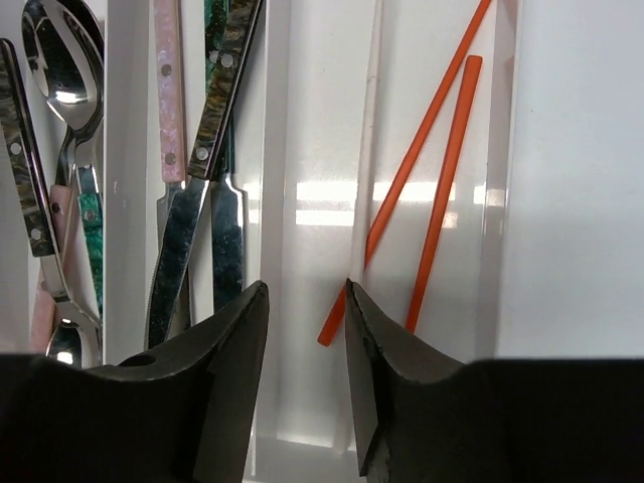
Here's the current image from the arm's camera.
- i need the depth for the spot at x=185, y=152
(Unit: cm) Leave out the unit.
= 21.2
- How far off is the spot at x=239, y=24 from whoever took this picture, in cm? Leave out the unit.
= 18.7
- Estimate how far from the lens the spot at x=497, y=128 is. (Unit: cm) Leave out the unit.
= 18.2
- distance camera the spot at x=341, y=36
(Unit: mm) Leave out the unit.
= 193
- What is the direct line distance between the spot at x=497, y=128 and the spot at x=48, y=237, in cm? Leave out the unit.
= 23.8
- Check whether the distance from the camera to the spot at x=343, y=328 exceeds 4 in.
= Yep
